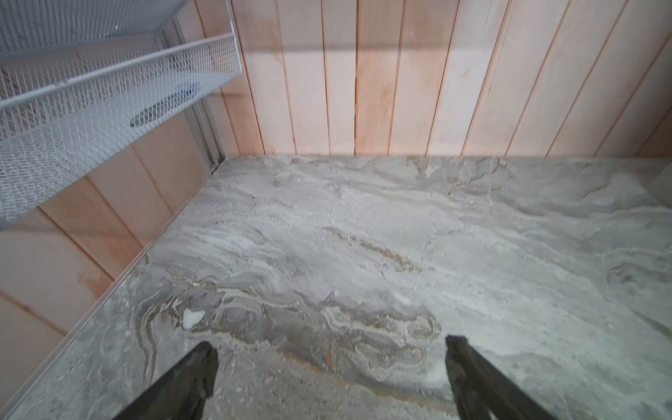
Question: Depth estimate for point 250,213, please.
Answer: Roughly 32.9 cm.

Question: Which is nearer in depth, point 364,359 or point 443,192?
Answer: I'd say point 364,359.

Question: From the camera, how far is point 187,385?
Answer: About 7.5 cm from the camera.

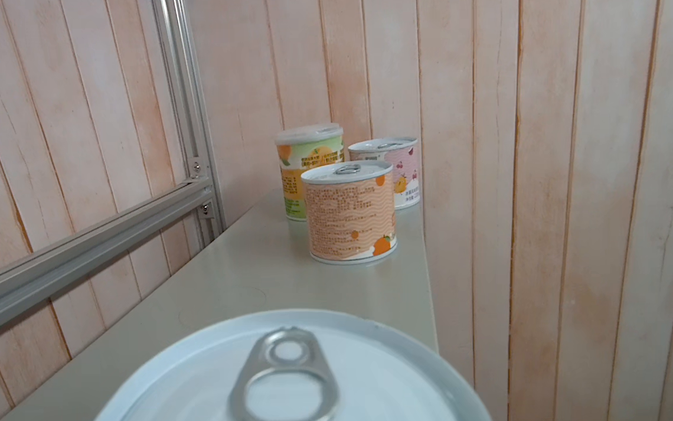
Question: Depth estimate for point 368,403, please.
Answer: Roughly 7.9 cm.

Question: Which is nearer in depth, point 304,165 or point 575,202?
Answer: I'd say point 304,165.

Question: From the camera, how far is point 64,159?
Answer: About 38.6 cm from the camera.

